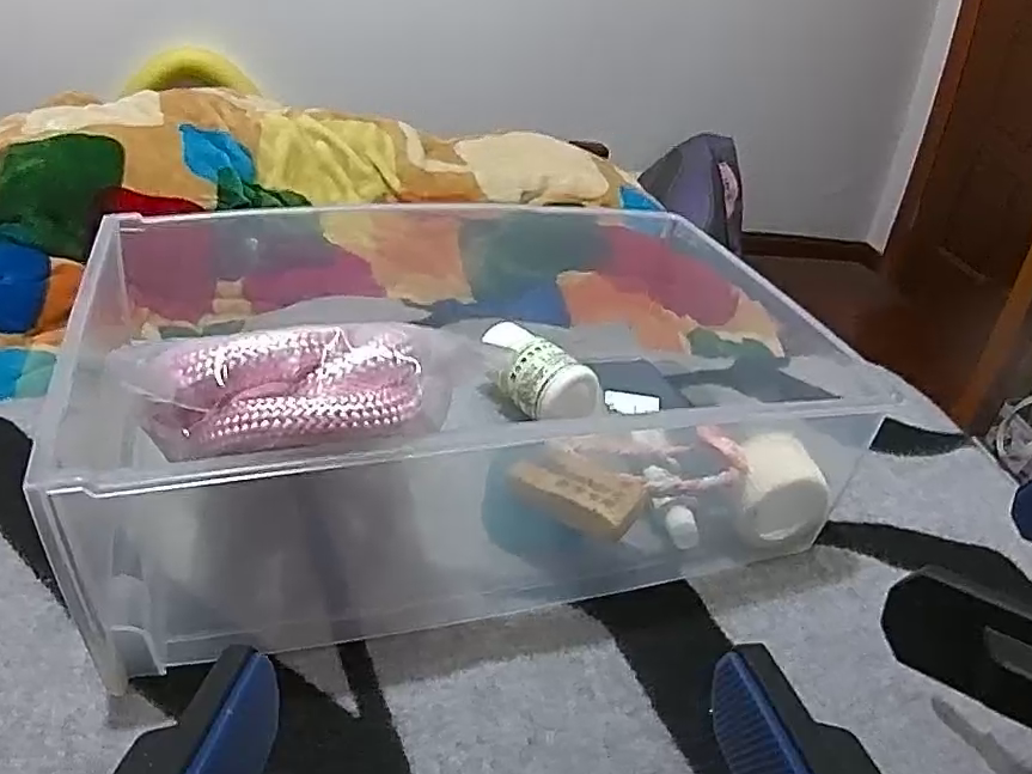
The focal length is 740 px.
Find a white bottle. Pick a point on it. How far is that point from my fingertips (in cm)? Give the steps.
Where the fingertips would meet: pixel (497, 660), depth ≈ 13.1 cm
White bottle: pixel (541, 382), depth ≈ 28.1 cm
Forward = object depth − fingertip depth = 28.1 − 13.1 = 15.0 cm
Right of the fingertips ≈ 1.7 cm
Down from the fingertips ≈ -6.8 cm
Distance = √(forward² + right² + down²) = √(15.0² + 1.7² + (-6.8)²) = 16.6 cm
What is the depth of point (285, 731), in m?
0.180
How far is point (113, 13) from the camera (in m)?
1.191
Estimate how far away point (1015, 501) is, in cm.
16.8
